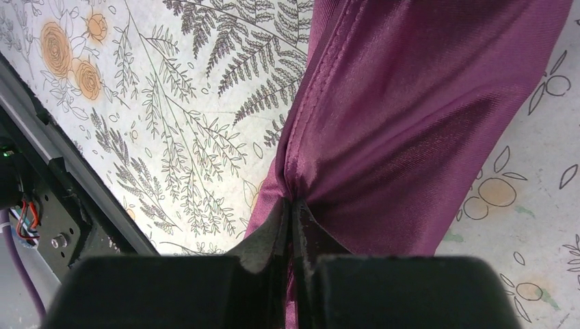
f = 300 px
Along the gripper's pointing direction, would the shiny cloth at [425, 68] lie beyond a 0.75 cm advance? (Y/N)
Y
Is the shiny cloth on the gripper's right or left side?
right
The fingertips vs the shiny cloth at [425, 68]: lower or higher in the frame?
lower
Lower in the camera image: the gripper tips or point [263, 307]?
point [263, 307]
